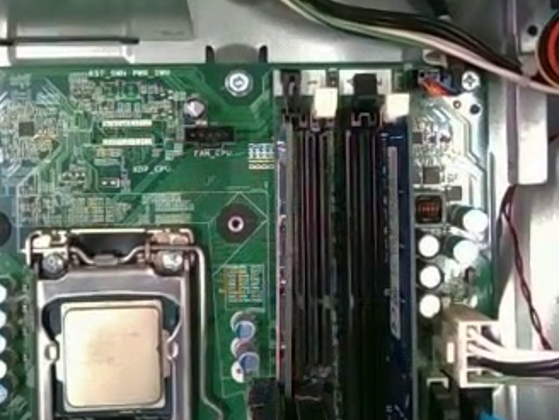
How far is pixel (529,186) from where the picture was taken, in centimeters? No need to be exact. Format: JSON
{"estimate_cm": 23}
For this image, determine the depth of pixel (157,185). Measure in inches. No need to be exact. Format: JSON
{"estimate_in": 8}
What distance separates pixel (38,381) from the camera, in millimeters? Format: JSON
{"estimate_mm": 204}
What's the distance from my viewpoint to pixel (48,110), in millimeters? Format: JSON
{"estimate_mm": 202}
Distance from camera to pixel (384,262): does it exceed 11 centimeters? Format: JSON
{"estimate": true}
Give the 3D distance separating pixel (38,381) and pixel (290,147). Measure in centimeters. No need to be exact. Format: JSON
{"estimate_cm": 10}
